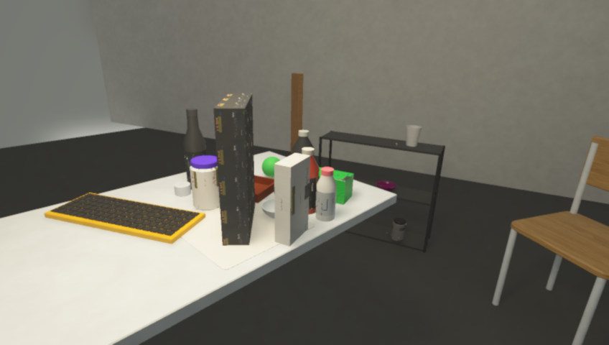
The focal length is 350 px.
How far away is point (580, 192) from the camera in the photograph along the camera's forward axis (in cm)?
171.2

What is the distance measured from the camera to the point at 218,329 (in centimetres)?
159.5

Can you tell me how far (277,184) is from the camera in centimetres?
72.0

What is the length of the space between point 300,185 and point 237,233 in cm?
16.7

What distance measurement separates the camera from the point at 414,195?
7.366 feet

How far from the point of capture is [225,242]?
29.50 inches

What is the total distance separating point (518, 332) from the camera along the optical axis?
1623 mm

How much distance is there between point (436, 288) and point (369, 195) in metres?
1.161

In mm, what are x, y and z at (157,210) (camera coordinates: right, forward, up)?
(-357, 859, -93)

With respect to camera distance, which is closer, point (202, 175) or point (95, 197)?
point (202, 175)

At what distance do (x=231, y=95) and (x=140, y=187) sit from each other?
447mm

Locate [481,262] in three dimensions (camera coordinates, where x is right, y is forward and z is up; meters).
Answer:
(1.072, 2.139, -0.546)

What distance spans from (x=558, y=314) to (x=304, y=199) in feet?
5.584

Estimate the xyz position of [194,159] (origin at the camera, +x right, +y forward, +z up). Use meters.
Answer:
(-0.274, 0.884, 0.031)

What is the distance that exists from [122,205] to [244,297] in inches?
42.50

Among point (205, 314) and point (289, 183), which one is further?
point (205, 314)

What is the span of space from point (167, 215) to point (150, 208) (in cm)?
6.8

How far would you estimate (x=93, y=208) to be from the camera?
2.839 feet

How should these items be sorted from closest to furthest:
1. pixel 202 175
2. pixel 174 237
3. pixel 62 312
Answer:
1. pixel 62 312
2. pixel 174 237
3. pixel 202 175

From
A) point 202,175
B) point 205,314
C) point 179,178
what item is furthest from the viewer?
point 205,314

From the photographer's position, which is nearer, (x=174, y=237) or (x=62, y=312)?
(x=62, y=312)

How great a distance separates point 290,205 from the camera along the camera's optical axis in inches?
28.41

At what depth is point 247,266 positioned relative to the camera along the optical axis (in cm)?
68.8
